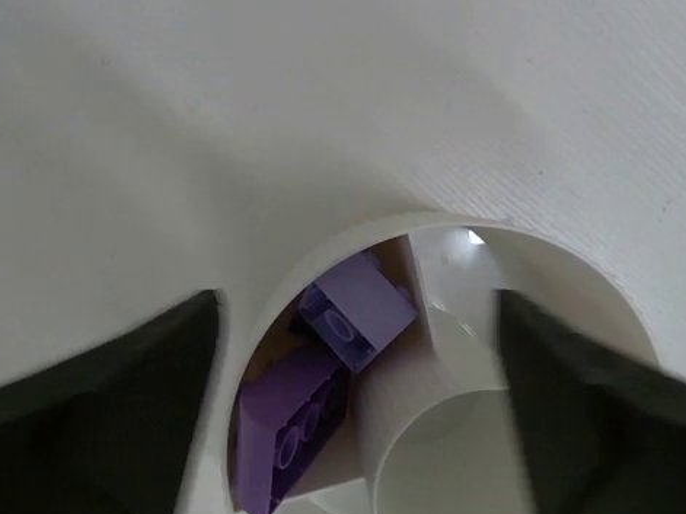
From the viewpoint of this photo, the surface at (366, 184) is 0.260 meters away.
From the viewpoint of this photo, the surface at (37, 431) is 0.073 meters away.
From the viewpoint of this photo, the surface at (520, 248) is 0.209 meters away.
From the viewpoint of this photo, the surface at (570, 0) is 0.255 meters away.
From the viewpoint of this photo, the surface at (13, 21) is 0.241 meters away.
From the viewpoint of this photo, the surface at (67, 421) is 0.079 meters away.
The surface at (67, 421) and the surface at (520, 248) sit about 0.168 meters from each other.
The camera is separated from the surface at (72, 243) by 0.255 meters.
